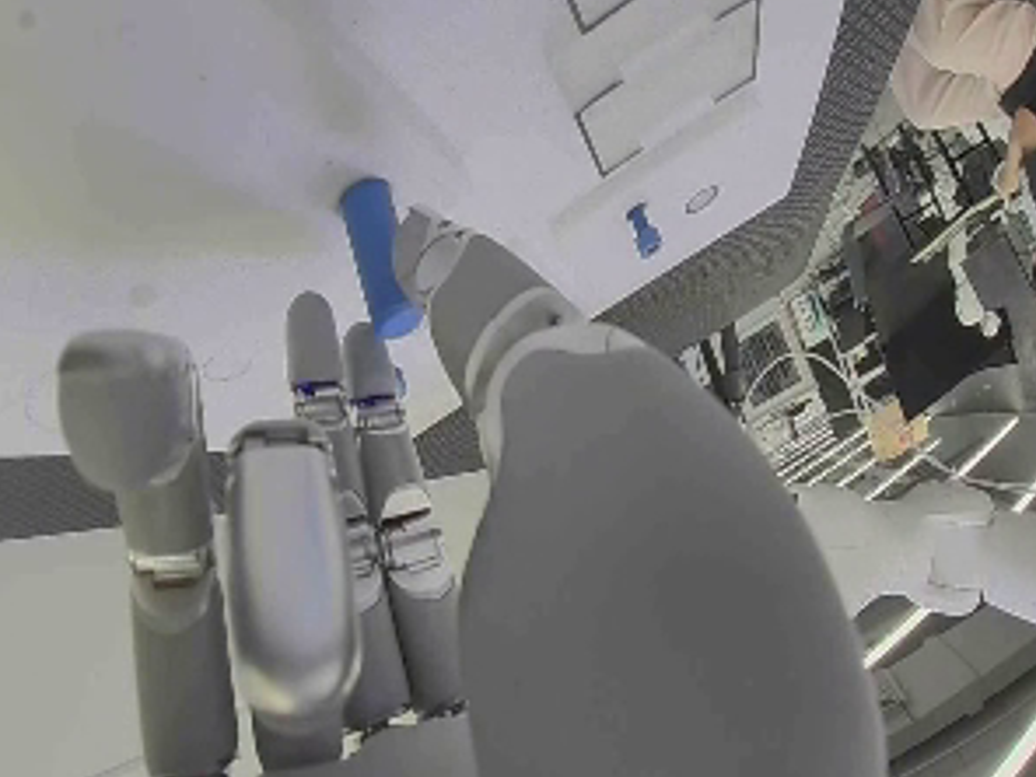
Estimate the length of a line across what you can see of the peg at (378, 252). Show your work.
True size ≈ 4.6 cm
Edge pixels: (361, 184), (401, 336)
Size in the image = √((401 − 361)² + (336 − 184)²) = 157 px
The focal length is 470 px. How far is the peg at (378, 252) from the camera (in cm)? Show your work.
Distance = focal length × true size ÷ size in the image = 470 × 4.6 ÷ 157 = 13.8 cm
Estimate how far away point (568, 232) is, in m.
0.235
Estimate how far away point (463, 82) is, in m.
0.132
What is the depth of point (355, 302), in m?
0.206
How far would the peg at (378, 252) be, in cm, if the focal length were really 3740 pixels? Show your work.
Distance = focal length × true size ÷ size in the image = 3740 × 4.6 ÷ 157 = 109.6 cm
